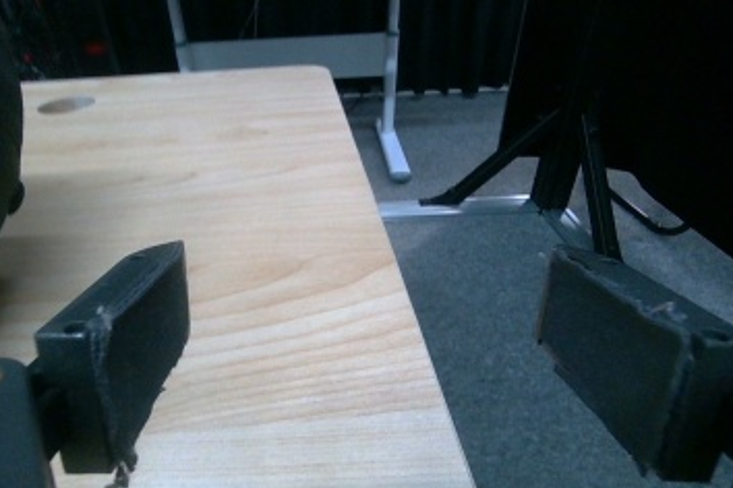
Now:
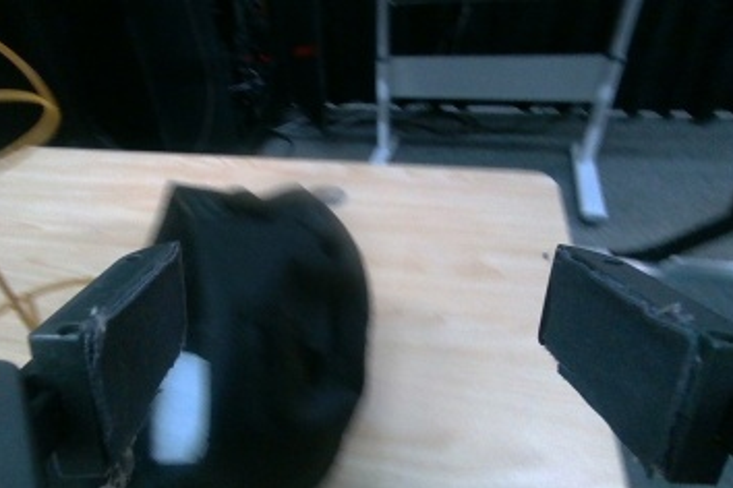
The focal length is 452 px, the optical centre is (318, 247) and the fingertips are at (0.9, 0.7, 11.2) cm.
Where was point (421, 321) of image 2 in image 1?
[171, 180]
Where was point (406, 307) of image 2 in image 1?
[155, 172]
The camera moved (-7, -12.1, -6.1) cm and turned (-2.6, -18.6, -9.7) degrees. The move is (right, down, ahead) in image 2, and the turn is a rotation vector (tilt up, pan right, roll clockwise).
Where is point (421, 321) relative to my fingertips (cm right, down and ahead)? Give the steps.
Same point in image 1: (171, 180)
Lens distortion: small
Corrected for the turn = (171, 180) rotated by (2.6, 18.6, 9.7) degrees = (336, 152)
Parallax in y = 152 - 321 = -169 px
Pixels from centre = 152 - 247 = -95 px
Depth = (focal length × move down - pixels from centre × move ahead) / parallax = (452 × (-12.1) - (-95) × (-6.1)) / (-169) = (-5469.2 - 579.5) / (-169) = -6048.7 / (-169) = 35.8 cm
Right of the camera = (x - centre x) × depth / focal length = (421 - 318) × 35.8 / 452 = 8.2 cm
Down from the camera = (y - centre y) × depth / focal length = (321 - 247) × 35.8 / 452 = 5.9 cm
From the fingertips = (right, down, depth) - fingertips = (8.2, 5.9, 35.8) - (0.9, 0.7, 11.2) = (7.3, 5.2, 24.6) cm
Between the fingers? no
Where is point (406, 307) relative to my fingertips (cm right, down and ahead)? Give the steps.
Same point in image 1: (155, 172)
Lens distortion: small
Corrected for the turn = (155, 172) rotated by (2.6, 18.6, 9.7) degrees = (323, 142)
Parallax in y = 142 - 307 = -165 px
Pixels from centre = 142 - 247 = -105 px
Depth = (focal length × move down - pixels from centre × move ahead) / parallax = (452 × (-12.1) - (-105) × (-6.1)) / (-165) = (-5469.2 - 640.5) / (-165) = -6109.7 / (-165) = 37.0 cm
Right of the camera = (x - centre x) × depth / focal length = (406 - 318) × 37.0 / 452 = 7.2 cm
Down from the camera = (y - centre y) × depth / focal length = (307 - 247) × 37.0 / 452 = 4.9 cm
From the fingertips = (right, down, depth) - fingertips = (7.2, 4.9, 37.0) - (0.9, 0.7, 11.2) = (6.3, 4.2, 25.8) cm
Between the fingers? no
